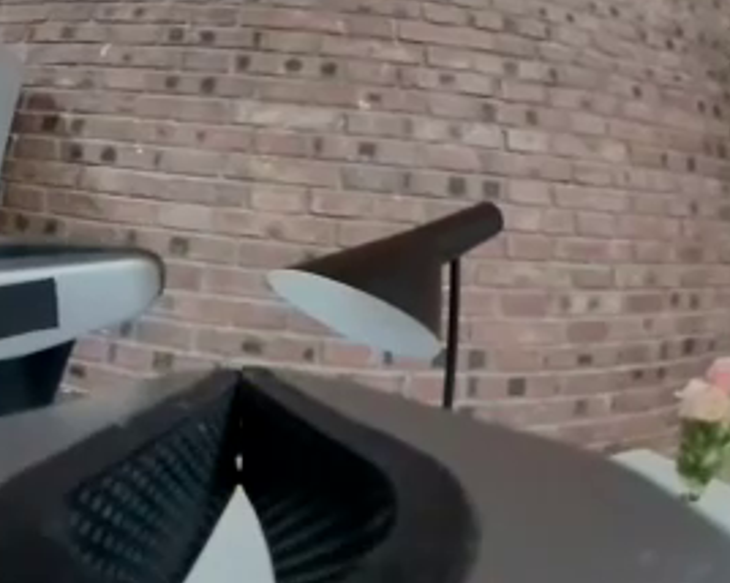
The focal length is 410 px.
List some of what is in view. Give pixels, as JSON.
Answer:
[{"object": "lamp", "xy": [393, 273]}]

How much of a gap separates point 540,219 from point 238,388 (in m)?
0.95

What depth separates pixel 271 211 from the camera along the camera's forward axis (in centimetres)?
79.9

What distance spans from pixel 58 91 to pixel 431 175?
2.834 ft

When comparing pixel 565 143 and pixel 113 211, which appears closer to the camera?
pixel 113 211

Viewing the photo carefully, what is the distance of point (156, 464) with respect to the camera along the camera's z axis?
0.264ft

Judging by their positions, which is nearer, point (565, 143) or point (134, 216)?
point (134, 216)

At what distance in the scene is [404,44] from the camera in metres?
0.84

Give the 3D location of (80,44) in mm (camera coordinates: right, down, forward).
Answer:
(-638, -534, 664)

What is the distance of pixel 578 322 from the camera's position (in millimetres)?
976

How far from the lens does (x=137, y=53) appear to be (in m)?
0.70

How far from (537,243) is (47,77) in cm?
118.6

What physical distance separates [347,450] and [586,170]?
3.538 ft

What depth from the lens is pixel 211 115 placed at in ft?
2.47

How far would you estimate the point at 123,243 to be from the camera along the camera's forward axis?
737mm

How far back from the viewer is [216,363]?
0.80 meters

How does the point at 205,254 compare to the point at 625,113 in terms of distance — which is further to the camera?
the point at 625,113

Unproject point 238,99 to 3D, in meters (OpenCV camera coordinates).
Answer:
(-0.255, -0.393, 0.762)
